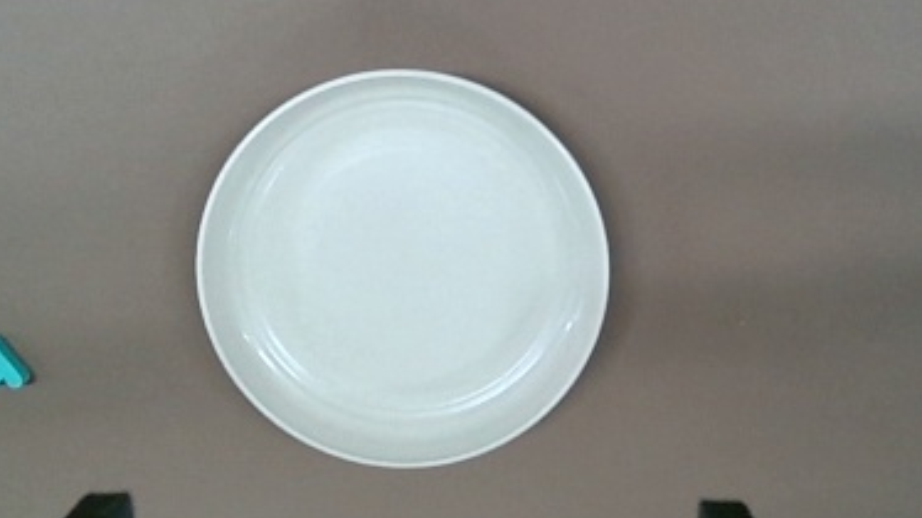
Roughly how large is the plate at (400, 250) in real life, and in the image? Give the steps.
True size ≈ 19.8 cm
Edge pixels: (198, 267), (607, 267)
Apparent size = 607 - 198 = 409 px
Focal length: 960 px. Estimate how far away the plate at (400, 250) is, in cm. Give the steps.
Depth = focal length · true size / apparent size = 960 · 19.8 / 409 = 46.5 cm
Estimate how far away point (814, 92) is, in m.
0.467
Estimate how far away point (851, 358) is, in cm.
49.0
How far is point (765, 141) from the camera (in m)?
0.471
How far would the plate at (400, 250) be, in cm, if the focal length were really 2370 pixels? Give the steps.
Depth = focal length · true size / apparent size = 2370 · 19.8 / 409 = 114.7 cm
